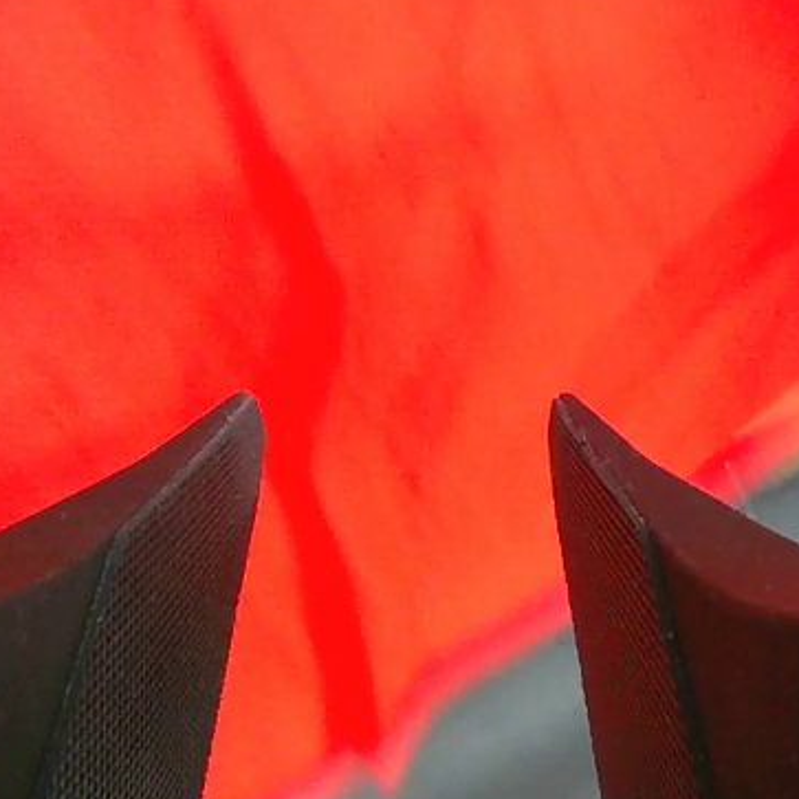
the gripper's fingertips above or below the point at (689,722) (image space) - above
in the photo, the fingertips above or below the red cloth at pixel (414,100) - below
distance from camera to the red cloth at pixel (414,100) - 31.7 centimeters
